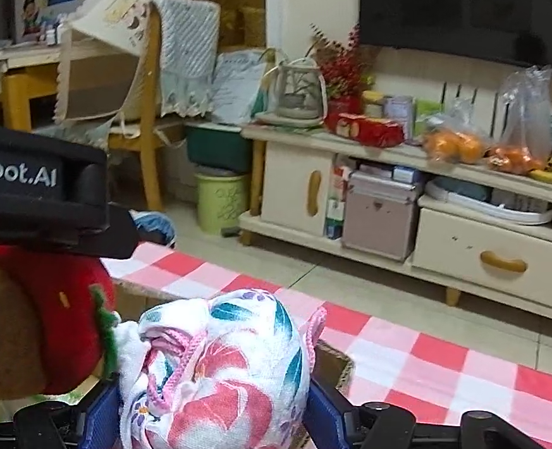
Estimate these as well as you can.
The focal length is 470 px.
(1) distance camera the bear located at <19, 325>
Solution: 122 millimetres.
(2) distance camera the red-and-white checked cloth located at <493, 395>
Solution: 340 millimetres.
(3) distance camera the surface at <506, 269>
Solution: 1129 millimetres.
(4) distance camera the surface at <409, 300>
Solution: 1288 millimetres.
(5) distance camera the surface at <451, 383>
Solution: 355 millimetres.
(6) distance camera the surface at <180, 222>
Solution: 1738 millimetres.
